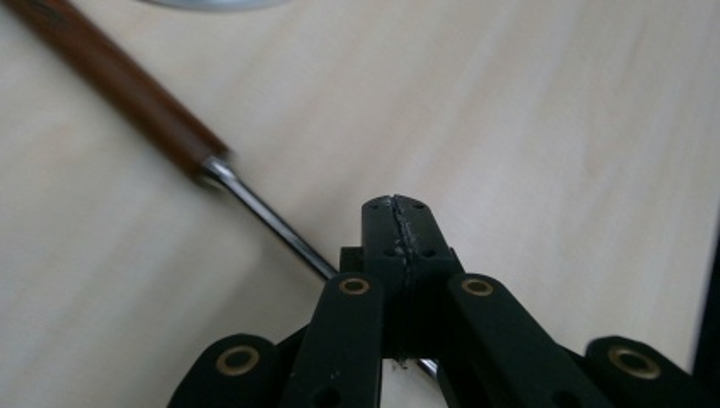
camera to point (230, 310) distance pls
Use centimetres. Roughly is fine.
13 centimetres

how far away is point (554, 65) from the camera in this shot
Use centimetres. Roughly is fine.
19 centimetres

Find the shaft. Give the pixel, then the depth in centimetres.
(270, 223), 13 centimetres

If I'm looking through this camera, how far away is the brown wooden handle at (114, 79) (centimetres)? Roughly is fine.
13 centimetres

